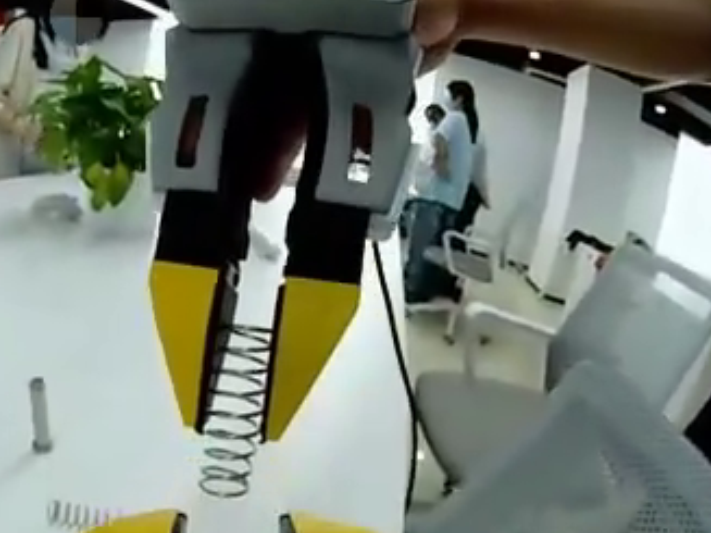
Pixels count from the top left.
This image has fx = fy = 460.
Query: Locate a loose spring and estimate the distance from the camera (inches). It may not be in the frame, in which case answer "absent".
Result: 81,514, 8.2 inches
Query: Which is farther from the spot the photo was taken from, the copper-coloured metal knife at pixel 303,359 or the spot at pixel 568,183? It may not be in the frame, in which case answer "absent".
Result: absent
